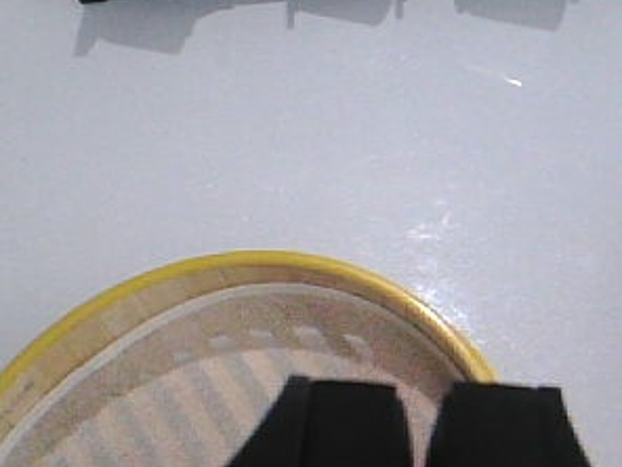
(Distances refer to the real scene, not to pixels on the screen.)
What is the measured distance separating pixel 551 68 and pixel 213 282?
21.8 cm

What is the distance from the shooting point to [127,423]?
1.433 feet

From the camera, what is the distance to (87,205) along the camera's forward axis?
0.538m

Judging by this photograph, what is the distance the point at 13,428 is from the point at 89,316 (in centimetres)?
5.3

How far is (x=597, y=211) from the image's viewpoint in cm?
47.7

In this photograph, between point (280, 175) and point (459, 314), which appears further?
point (280, 175)

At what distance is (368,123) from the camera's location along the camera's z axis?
533mm

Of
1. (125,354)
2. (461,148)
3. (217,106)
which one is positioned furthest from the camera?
(217,106)

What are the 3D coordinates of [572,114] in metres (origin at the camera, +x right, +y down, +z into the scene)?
(0.132, -0.060, 0.511)

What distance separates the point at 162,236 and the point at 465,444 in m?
0.426

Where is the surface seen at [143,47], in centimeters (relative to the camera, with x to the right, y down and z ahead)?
(-9.3, -10.5, 59.4)

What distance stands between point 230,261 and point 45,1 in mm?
277

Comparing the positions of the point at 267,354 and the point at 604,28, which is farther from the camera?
the point at 604,28

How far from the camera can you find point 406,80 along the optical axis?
544 millimetres

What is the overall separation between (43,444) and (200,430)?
0.063 m

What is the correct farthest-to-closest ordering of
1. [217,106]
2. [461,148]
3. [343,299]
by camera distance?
[217,106] → [461,148] → [343,299]

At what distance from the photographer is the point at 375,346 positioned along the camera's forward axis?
0.419m

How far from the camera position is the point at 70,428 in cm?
43.9

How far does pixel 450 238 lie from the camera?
0.485 m

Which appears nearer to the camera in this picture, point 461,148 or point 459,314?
point 459,314

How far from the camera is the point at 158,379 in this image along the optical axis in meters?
0.445

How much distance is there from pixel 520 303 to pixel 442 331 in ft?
0.271

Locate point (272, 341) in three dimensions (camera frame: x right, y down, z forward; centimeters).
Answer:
(-1.6, 4.6, 44.1)
